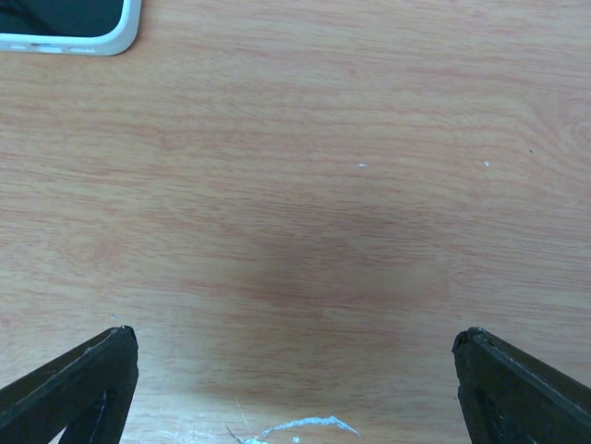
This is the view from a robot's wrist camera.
Query: In the gripper's camera frame: up or down to point at the white plastic phone case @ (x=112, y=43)?
Result: up
Query: Would the gripper have to move left or right to meet the white plastic phone case?
Result: left
Query: Approach-axis distance from fingertips to the white plastic phone case, please. Measure in inches.
Result: 4.2
